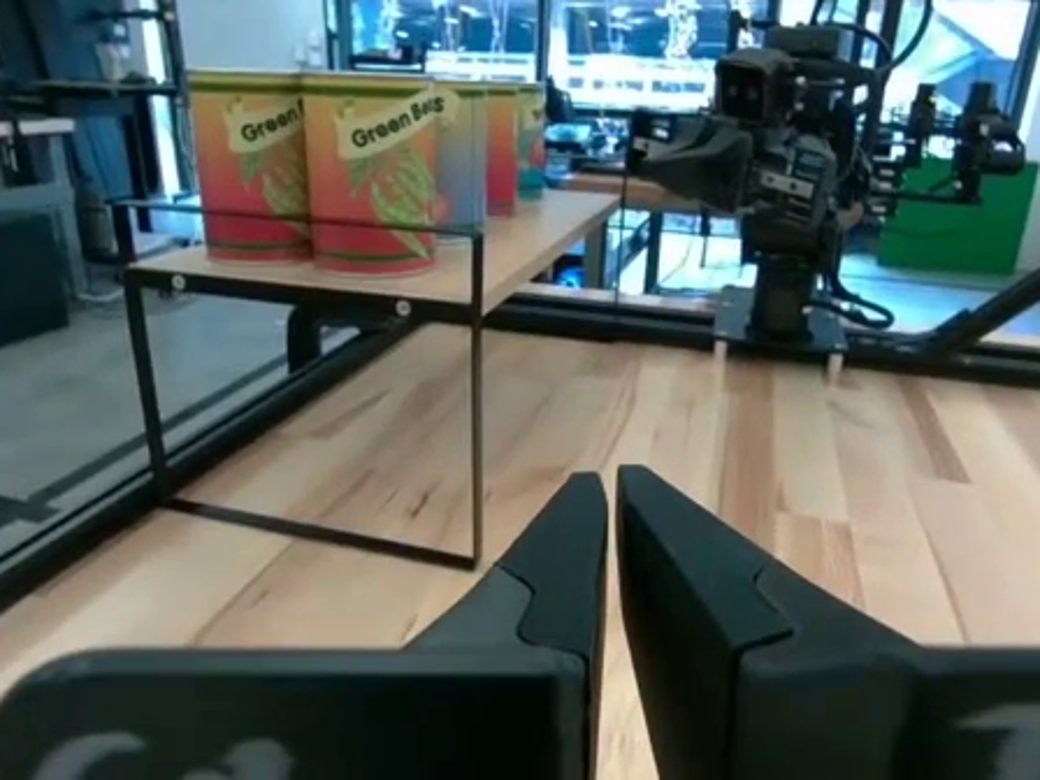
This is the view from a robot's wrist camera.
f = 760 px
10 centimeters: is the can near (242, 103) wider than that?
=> no
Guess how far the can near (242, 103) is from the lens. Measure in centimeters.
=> about 37.5 centimeters
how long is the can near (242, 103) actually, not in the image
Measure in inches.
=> about 3.7 inches
